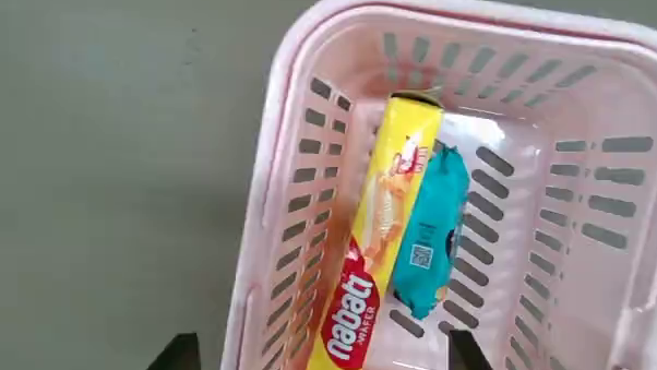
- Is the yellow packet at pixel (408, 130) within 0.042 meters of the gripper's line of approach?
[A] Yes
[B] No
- B
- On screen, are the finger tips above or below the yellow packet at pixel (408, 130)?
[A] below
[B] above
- A
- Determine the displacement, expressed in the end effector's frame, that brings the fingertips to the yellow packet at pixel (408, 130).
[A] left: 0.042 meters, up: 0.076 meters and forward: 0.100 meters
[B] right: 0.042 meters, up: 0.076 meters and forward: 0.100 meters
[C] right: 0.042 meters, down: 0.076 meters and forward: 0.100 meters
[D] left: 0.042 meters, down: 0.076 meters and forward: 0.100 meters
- B
